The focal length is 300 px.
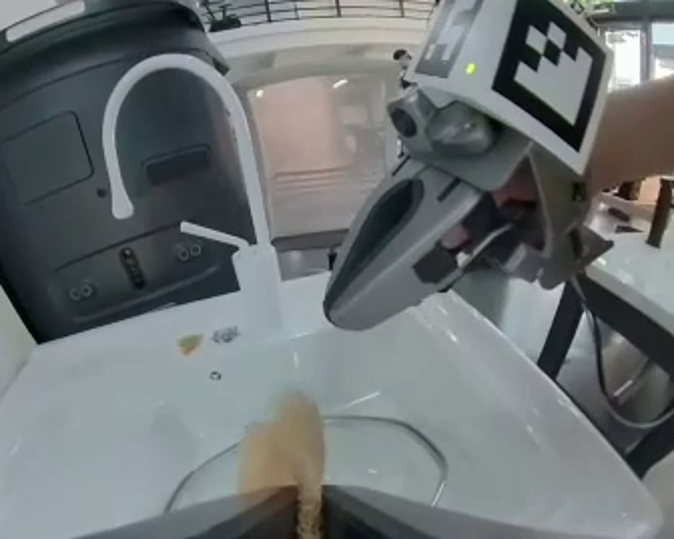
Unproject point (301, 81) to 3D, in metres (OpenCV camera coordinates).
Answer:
(-0.082, -0.503, 0.758)

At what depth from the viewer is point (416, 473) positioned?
0.31m

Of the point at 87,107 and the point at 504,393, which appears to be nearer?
the point at 504,393

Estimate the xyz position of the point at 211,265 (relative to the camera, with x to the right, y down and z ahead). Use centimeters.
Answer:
(-26.5, -1.4, 61.0)

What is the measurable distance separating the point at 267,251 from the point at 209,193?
0.29m

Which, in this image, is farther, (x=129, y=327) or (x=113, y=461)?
(x=129, y=327)

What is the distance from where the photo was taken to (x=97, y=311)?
0.51 m

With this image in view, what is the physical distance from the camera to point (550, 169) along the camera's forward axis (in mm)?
117

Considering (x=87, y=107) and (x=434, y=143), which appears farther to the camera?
(x=87, y=107)

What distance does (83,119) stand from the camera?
40.2 cm

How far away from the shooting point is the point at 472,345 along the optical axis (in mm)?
330

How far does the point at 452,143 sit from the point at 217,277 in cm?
58.1

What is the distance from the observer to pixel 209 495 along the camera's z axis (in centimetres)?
30.3

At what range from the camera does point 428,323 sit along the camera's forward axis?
0.38m

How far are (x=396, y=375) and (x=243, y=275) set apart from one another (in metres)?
0.24

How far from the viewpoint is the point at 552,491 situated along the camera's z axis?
176mm

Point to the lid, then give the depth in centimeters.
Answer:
(362, 449), 36.7 centimeters

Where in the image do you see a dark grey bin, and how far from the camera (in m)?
(81, 159), 0.421 m

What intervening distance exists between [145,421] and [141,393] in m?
0.04
